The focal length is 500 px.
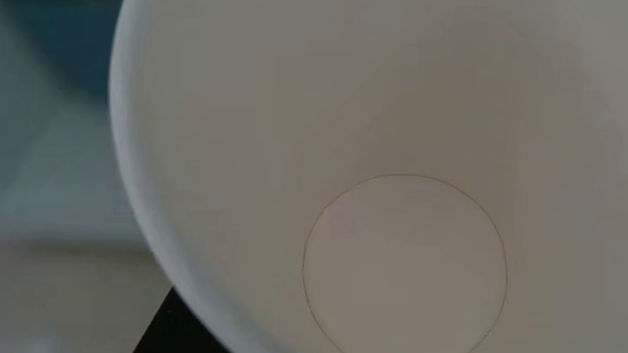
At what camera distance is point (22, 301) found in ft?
0.996

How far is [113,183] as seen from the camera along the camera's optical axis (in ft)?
0.938

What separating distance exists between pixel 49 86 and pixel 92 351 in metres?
0.146

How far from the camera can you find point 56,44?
0.270 meters

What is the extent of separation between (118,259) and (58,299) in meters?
0.037

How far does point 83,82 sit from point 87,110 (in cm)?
2.2

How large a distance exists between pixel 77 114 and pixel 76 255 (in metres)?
0.084

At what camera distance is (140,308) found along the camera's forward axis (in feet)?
0.950

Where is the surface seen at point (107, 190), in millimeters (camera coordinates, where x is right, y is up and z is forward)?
(-109, -7, 280)

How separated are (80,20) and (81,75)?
4.4 centimetres

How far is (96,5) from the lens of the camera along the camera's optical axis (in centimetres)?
24.7

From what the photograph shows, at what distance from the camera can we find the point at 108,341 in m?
0.282

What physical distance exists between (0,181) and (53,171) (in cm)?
2.5

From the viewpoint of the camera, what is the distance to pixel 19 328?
0.294 m

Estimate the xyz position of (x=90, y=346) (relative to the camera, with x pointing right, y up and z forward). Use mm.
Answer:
(-118, -91, 281)

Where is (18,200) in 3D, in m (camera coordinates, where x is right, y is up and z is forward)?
(-0.157, -0.013, 0.285)

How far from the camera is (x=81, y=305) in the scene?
0.972 ft

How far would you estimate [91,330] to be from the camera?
0.286 metres
